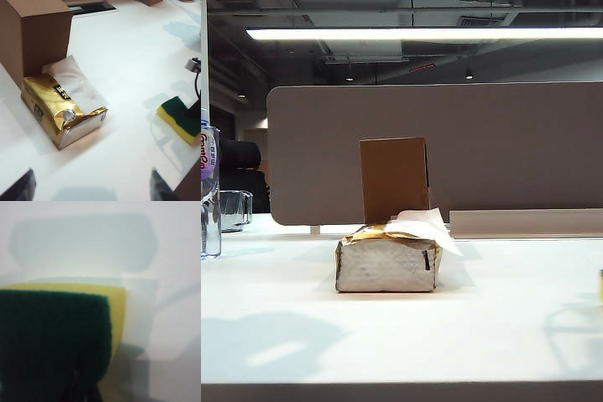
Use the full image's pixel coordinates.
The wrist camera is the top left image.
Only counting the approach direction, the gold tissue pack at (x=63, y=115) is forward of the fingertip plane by 9 inches.
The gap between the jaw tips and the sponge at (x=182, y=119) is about 17 inches.
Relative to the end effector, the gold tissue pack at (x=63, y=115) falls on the left.
